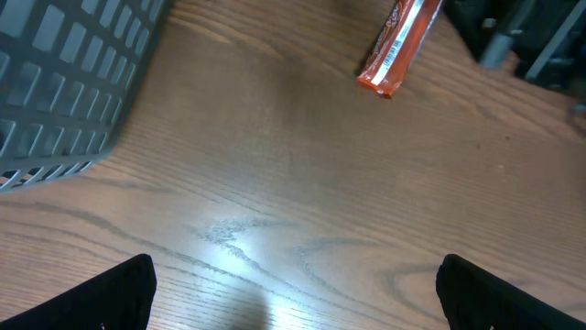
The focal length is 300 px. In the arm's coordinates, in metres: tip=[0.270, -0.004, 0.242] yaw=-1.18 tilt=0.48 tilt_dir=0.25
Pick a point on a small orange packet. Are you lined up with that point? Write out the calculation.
Small orange packet: at (414, 14)
Going straight down, the gripper lands at: (277, 197)
Error right in the picture ≈ 0.145 m
Error up in the picture ≈ 0.204 m
Picture right, in the arm's axes = (cos(yaw), sin(yaw)) = (cos(-1.18), sin(-1.18)) = (0.381, -0.925)
Picture up, in the arm's axes = (-sin(yaw), cos(yaw)) = (0.925, 0.381)
Move = error right × picture right + error up × picture up = 0.145 × (0.381, -0.925) + 0.204 × (0.925, 0.381) = (0.244, -0.056) m
Goal = tip + move = (0.270, -0.004) + (0.244, -0.056) = (0.514, -0.060) m
Length of the move = √(0.244² + (-0.056)²) = 0.250 m
Lined up (within 0.02 m)? 0.250 ≥ 0.02, so no
